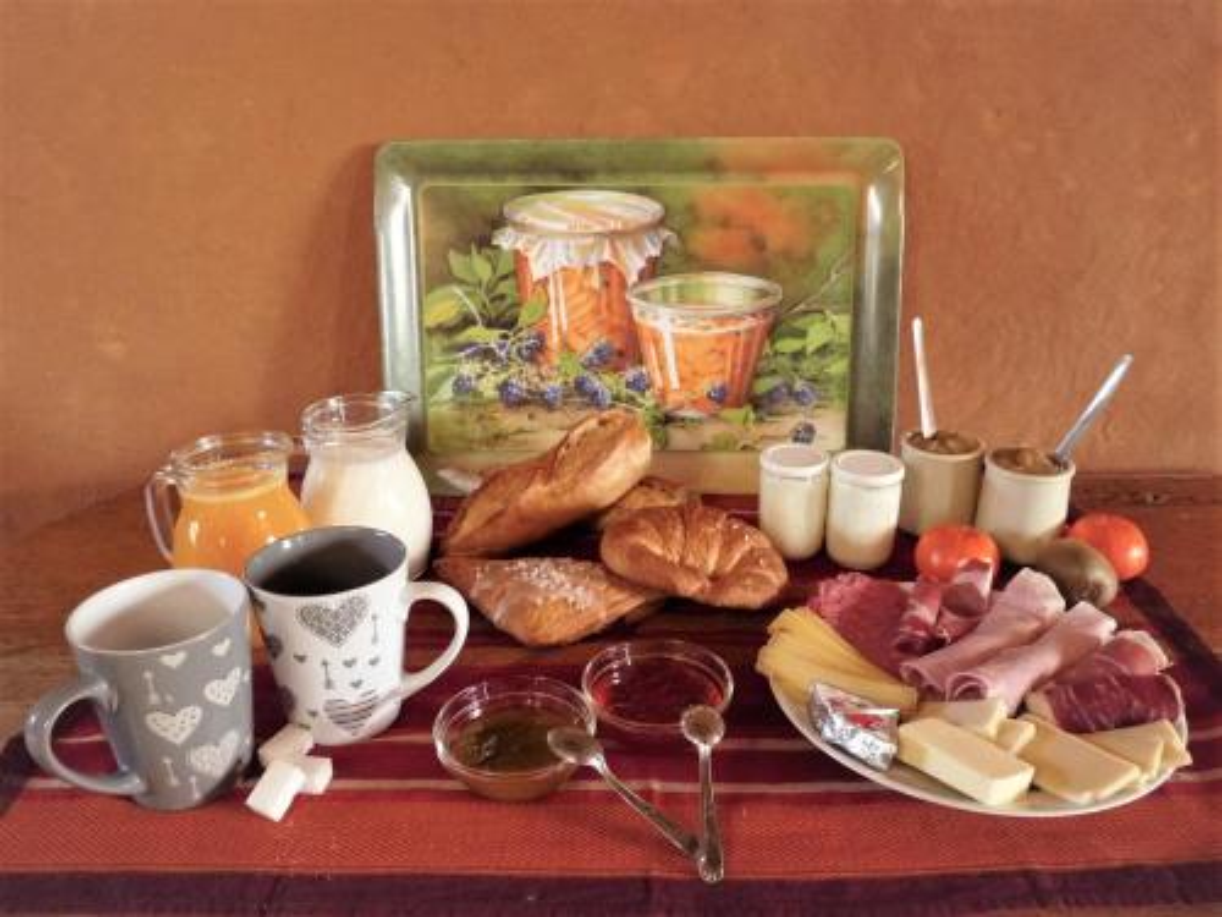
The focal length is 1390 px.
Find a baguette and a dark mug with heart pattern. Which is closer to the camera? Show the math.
Baguette: pixel (553, 487), depth ≈ 99.5 cm
Dark mug with heart pattern: pixel (160, 688), depth ≈ 73.5 cm
Comparison: 73.5 < 99.5
Answer: dark mug with heart pattern
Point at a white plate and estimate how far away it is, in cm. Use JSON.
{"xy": [949, 795], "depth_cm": 75.1}
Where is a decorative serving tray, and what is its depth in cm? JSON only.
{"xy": [643, 294], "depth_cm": 111.3}
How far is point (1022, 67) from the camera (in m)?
1.07
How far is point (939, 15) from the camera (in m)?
1.06
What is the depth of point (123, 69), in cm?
109.1
